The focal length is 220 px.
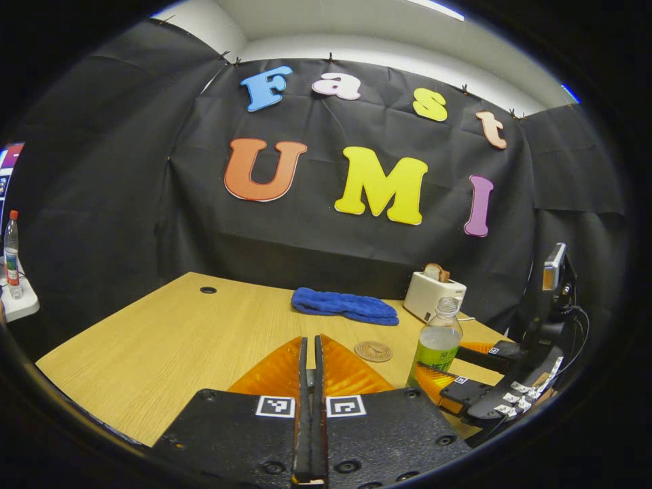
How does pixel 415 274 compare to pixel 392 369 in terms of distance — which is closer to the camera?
pixel 392 369

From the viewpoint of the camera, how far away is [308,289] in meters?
0.695

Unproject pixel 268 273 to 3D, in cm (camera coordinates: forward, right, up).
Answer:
(74.1, -20.2, -11.6)

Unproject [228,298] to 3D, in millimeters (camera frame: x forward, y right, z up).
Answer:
(565, -280, -178)

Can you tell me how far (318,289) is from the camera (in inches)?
29.69

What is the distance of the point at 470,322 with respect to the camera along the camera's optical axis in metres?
0.606

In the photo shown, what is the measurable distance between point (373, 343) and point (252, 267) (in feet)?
1.648

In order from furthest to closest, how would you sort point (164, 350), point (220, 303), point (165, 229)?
point (165, 229), point (220, 303), point (164, 350)

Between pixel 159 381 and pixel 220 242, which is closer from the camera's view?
pixel 159 381

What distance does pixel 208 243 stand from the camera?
0.719m

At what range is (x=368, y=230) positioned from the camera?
0.750m

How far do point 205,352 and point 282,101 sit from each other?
1.042 metres

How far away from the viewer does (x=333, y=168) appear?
75.0cm

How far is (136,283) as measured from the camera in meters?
0.578

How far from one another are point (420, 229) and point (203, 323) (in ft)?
2.495

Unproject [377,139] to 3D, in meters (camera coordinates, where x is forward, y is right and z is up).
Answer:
(0.748, 0.210, 0.467)

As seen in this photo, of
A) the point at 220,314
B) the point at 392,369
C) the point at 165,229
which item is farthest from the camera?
the point at 165,229

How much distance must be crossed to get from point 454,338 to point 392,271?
56.7 centimetres

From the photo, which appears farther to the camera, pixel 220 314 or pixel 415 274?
pixel 415 274

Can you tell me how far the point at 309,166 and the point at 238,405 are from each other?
0.800 metres

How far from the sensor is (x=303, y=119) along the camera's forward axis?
754mm

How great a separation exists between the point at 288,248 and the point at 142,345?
0.565m

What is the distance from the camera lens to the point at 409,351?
1.374 feet
